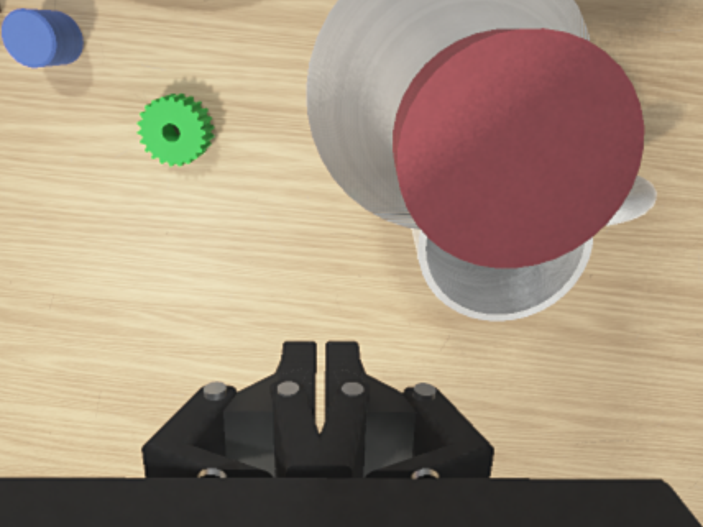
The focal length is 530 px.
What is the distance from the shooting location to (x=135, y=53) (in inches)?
10.14

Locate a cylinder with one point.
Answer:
(41, 38)

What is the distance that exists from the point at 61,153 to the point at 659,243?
0.33m

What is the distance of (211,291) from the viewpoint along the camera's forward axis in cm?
31.0

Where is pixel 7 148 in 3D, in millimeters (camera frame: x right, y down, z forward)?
(-185, -62, 278)

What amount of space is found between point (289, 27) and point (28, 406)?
295 millimetres

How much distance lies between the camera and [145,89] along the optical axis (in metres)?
0.26

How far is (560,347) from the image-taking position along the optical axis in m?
0.32

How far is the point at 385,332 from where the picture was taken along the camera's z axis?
31.8 cm

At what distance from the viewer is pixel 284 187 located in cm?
28.4

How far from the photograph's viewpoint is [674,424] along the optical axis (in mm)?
340

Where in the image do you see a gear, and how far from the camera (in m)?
(166, 135), 0.261 m

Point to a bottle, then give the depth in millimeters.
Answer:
(485, 115), 64 millimeters

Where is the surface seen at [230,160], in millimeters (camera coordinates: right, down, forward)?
(-64, -55, 278)

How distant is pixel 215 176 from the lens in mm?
282
